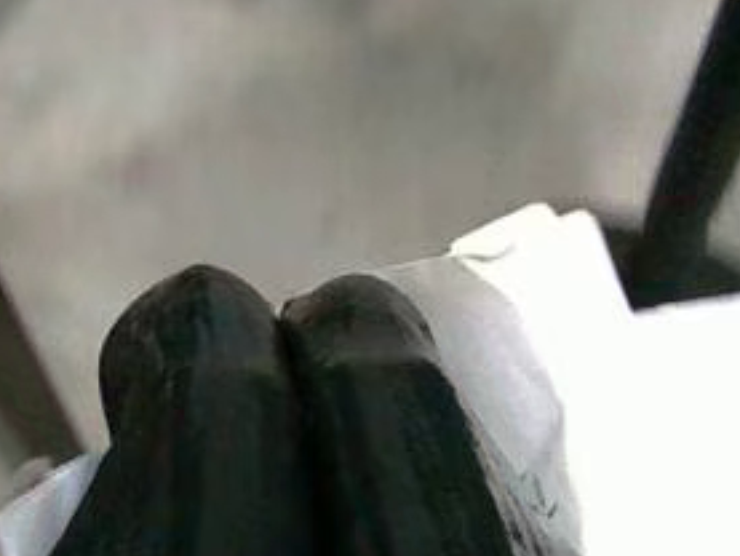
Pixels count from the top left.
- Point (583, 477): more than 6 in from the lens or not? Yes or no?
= no
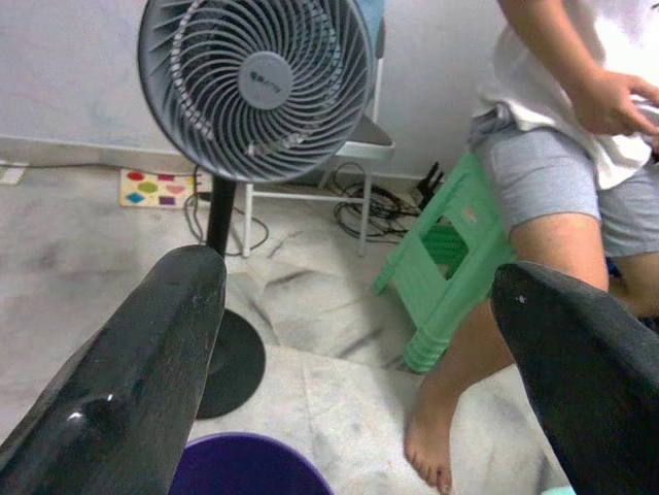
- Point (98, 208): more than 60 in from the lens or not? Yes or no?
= no
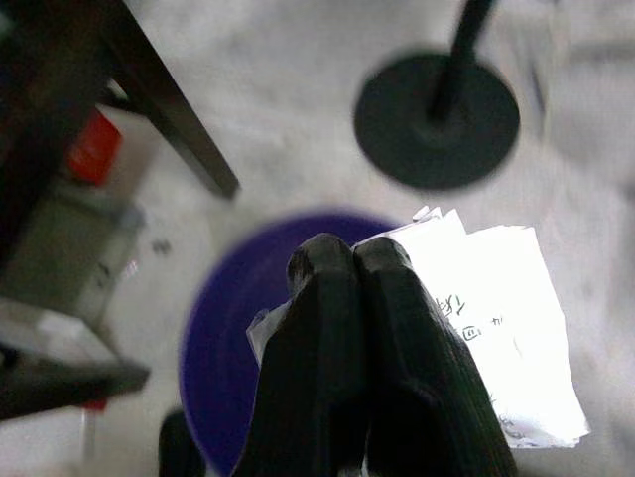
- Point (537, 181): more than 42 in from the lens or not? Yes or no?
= no
